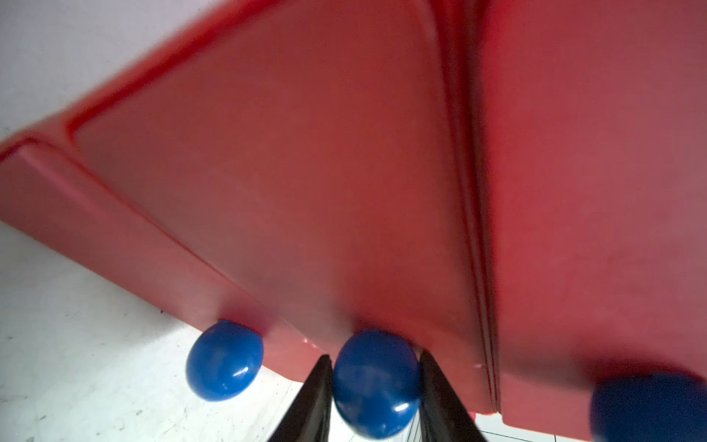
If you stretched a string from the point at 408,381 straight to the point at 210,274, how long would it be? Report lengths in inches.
2.7 in
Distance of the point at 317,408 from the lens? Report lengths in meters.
0.070 m
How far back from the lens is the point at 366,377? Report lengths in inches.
3.0 in
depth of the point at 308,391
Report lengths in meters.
0.073 m
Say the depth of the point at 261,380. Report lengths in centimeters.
17.4 cm
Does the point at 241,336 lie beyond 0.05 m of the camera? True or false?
true
